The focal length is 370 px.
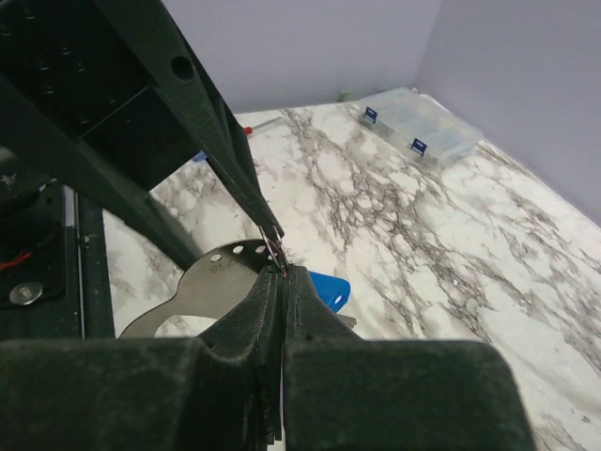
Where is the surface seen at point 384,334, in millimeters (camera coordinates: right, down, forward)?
(90, 119, 408)

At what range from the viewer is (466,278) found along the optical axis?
0.48 m

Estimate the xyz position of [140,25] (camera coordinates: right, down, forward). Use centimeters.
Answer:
(-6.0, -7.4, 13.3)

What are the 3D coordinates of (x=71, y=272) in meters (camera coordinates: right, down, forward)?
(-0.267, 0.050, 0.420)

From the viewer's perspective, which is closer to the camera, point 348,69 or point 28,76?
point 28,76

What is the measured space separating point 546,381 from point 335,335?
42.7 cm

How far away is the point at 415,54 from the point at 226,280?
85.5 cm

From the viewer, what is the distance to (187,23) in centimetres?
60.7

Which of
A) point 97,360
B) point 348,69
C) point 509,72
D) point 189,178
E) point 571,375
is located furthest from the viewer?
point 348,69

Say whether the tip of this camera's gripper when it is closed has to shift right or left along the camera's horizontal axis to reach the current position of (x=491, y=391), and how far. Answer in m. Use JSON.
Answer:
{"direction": "right", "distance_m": 0.021}

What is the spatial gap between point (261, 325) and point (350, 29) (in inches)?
30.76

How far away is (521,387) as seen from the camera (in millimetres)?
382

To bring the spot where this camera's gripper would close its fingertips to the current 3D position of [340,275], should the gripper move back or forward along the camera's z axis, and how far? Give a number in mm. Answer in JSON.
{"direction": "forward", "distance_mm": 309}

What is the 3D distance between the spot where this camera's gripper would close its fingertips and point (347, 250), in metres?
0.35

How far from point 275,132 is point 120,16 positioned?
0.55m

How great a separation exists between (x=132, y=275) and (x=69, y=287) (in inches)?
2.62

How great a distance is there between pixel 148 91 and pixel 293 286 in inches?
4.31

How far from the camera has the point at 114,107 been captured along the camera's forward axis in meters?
0.16

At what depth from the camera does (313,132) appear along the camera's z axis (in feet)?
2.23

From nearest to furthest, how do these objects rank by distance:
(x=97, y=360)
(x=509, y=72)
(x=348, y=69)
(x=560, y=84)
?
(x=97, y=360)
(x=560, y=84)
(x=509, y=72)
(x=348, y=69)

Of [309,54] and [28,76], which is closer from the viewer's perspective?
[28,76]

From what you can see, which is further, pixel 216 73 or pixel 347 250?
pixel 216 73

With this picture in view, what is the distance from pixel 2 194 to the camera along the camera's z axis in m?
0.34

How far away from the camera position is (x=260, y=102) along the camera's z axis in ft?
2.51

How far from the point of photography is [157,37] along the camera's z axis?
5.39 inches

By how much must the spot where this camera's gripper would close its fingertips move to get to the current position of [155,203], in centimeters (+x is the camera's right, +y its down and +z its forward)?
(-6.4, -3.1, 2.5)

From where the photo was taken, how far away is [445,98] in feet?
2.71
